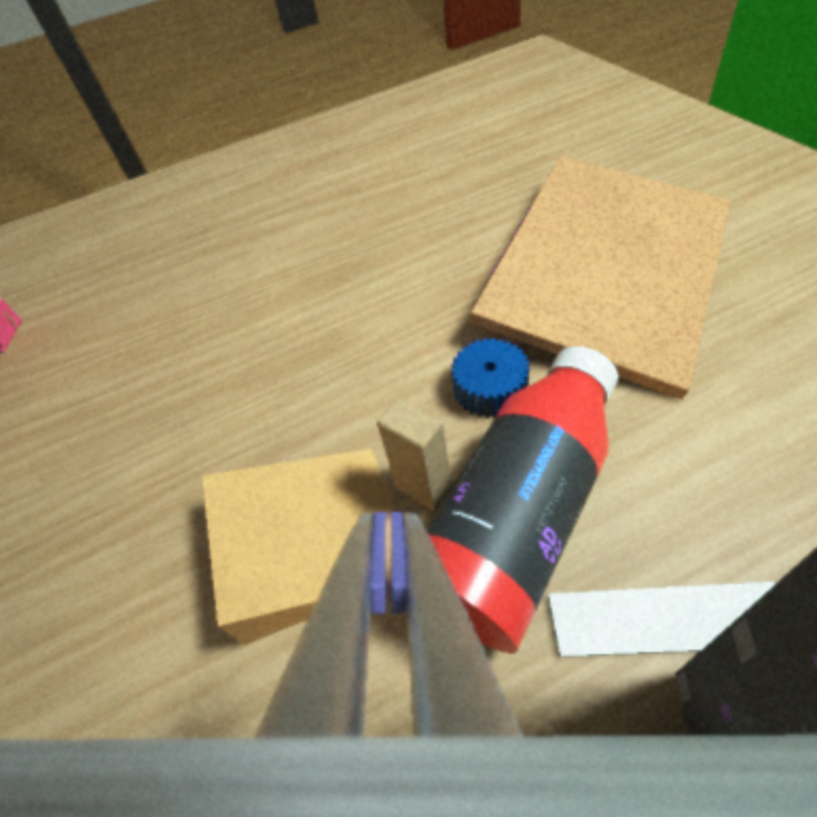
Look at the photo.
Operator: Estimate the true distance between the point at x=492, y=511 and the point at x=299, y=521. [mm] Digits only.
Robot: 92
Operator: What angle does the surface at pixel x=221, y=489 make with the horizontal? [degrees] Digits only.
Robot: 20
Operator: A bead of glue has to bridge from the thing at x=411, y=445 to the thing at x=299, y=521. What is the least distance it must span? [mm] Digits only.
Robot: 4
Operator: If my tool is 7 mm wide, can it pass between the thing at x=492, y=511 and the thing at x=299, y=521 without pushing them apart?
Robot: yes
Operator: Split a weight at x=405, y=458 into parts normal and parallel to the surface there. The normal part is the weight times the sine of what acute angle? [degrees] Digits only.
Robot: 0
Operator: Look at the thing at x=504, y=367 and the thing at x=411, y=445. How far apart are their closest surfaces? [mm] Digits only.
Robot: 42
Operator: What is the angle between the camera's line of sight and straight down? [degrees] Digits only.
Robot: 37
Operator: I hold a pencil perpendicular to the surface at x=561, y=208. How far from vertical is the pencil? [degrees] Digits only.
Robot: 9
